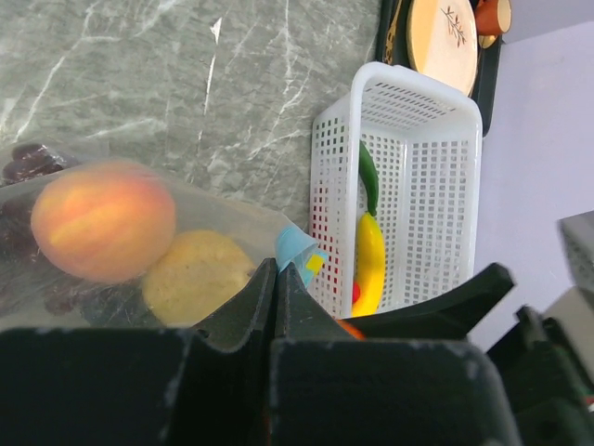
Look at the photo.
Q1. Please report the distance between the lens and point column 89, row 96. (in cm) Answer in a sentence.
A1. In this image, the depth of point column 89, row 96 is roughly 29.3 cm.

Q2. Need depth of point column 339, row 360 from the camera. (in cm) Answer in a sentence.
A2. The estimated depth of point column 339, row 360 from the camera is 3.2 cm.

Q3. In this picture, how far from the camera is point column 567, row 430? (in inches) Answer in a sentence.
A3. Point column 567, row 430 appears at a camera distance of 4.8 in.

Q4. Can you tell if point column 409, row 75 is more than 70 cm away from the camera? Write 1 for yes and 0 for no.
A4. 0

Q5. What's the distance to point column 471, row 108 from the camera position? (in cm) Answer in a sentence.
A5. From the viewpoint of this photo, point column 471, row 108 is 47.3 cm away.

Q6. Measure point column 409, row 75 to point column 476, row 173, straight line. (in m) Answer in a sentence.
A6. The straight-line distance between point column 409, row 75 and point column 476, row 173 is 0.194 m.

